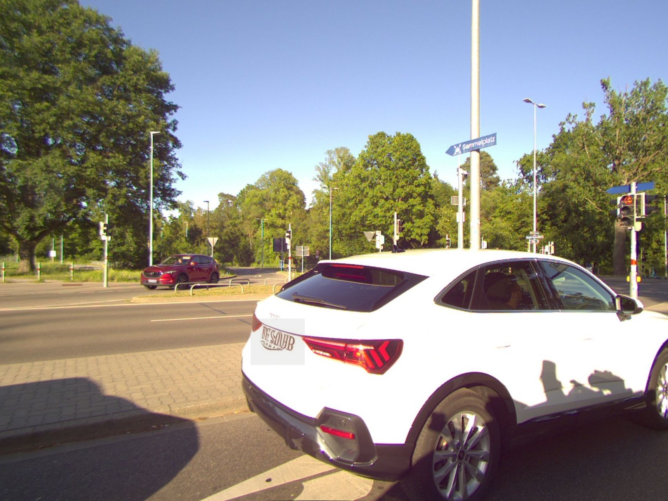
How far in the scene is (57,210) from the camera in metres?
31.2

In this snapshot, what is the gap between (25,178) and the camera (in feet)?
83.4

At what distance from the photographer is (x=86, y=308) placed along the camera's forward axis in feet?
33.0

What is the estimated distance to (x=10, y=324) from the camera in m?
7.75

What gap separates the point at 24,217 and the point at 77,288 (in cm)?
1730

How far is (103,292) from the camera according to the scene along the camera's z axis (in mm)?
14602

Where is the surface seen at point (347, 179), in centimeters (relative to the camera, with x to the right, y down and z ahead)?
(259, -1307, 7874)

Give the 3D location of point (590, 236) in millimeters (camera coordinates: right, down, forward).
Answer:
(32410, -1656, 53453)

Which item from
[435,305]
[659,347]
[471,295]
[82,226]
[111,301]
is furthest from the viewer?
[82,226]

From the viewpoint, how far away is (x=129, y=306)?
34.9ft

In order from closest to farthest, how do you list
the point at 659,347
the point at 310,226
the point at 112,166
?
1. the point at 659,347
2. the point at 112,166
3. the point at 310,226

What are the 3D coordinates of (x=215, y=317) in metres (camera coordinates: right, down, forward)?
(-2.67, 1.44, 9.13)

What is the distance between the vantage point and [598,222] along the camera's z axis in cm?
5439

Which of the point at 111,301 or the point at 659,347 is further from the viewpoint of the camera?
the point at 111,301

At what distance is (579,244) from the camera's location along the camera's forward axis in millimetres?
53596

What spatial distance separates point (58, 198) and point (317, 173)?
53.2 m

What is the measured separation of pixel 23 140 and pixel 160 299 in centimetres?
2497

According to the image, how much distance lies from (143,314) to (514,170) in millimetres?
72007

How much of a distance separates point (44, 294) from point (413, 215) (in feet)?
179

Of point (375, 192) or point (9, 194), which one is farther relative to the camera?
point (375, 192)

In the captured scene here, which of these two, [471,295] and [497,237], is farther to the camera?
[497,237]

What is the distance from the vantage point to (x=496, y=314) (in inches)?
107

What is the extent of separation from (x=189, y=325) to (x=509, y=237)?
196 ft
